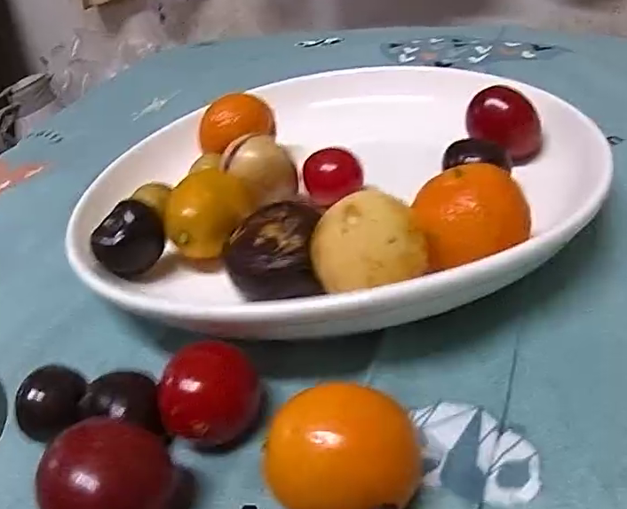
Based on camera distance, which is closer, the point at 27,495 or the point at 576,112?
the point at 27,495

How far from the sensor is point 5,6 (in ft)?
4.389

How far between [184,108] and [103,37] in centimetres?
91.6

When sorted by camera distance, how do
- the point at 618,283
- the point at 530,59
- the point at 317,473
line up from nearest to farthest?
1. the point at 317,473
2. the point at 618,283
3. the point at 530,59

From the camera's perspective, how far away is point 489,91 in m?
0.262

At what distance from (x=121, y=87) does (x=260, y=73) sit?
21.0 cm

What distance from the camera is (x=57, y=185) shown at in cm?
38.7

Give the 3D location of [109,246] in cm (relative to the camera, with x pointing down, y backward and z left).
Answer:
(-0.6, -21.4, 8.3)

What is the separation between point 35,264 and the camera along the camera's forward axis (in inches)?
11.32

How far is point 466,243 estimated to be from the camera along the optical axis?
0.583ft

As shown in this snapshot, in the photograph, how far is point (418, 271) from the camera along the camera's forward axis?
6.64 inches

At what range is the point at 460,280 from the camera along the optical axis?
15.3cm

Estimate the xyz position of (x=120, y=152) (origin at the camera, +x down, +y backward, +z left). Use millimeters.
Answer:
(-87, -413, 151)

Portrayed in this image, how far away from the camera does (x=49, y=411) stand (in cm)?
16.6

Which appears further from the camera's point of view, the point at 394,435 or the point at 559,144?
the point at 559,144

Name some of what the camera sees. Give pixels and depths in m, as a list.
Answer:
- orange fruit (341, 456): 0.115 m

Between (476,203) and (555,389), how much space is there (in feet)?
0.218

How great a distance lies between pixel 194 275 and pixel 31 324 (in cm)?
8.8
